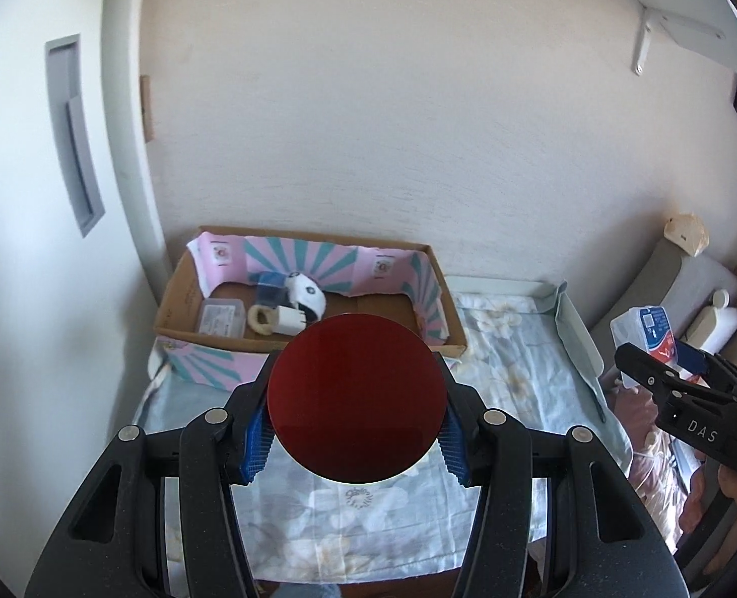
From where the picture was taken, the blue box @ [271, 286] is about 40.5 cm away.
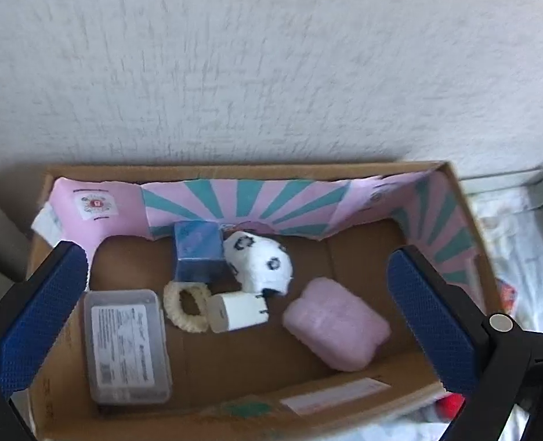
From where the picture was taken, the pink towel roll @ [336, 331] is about 26.2 cm away.
